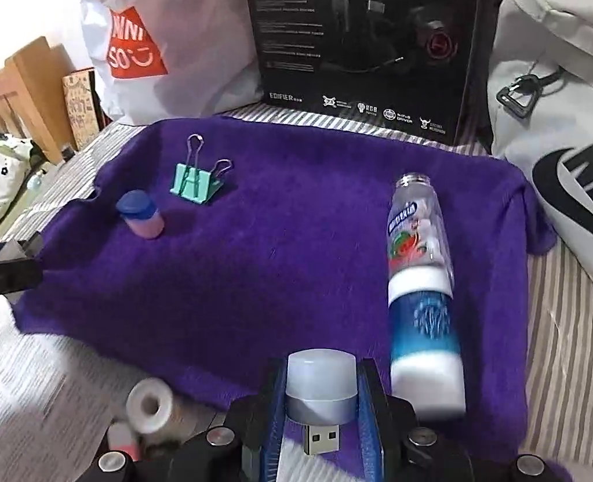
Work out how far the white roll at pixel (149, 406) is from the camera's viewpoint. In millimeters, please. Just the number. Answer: 160
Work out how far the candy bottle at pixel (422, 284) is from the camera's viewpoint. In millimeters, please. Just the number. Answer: 173
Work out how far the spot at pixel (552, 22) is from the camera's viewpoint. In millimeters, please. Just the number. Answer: 149
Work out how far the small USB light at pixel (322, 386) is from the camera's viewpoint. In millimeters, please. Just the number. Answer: 101
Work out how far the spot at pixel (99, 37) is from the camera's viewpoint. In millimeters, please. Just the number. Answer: 321
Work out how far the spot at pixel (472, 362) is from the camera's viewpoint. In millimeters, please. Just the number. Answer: 168
